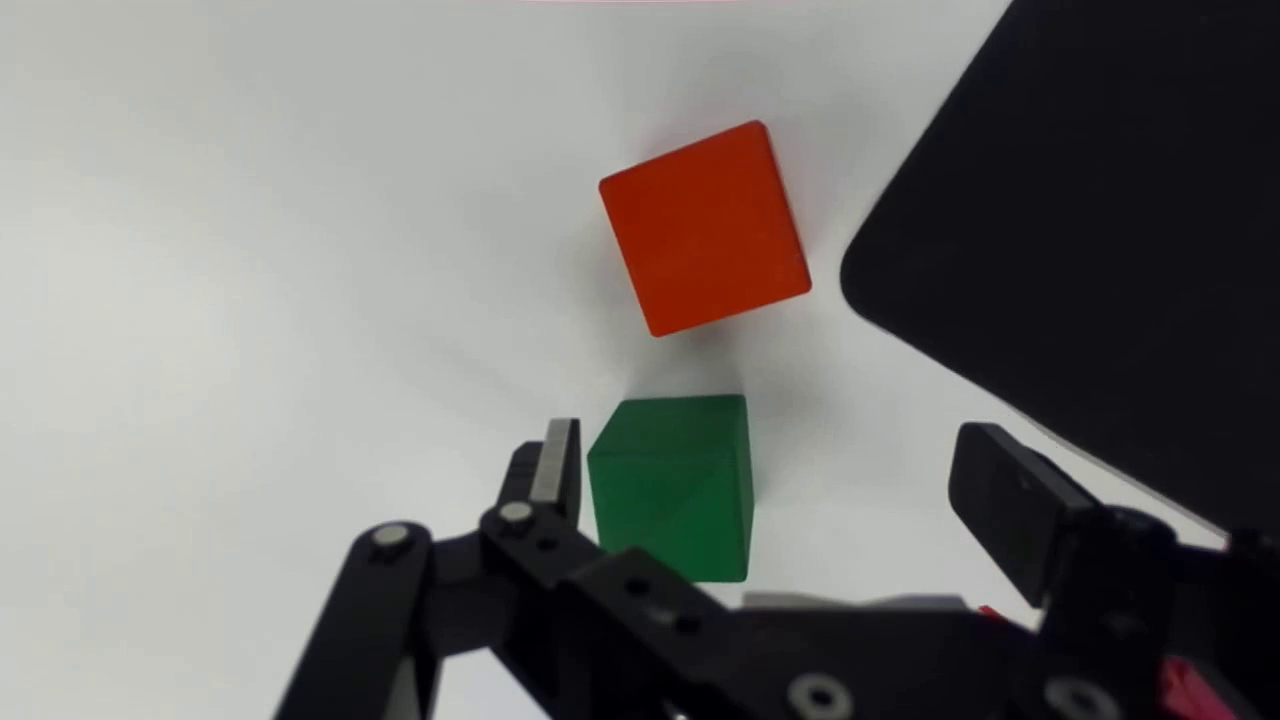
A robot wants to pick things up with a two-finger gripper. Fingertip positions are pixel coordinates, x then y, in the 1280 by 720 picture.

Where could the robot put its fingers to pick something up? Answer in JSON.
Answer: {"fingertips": [[614, 258], [825, 185]]}

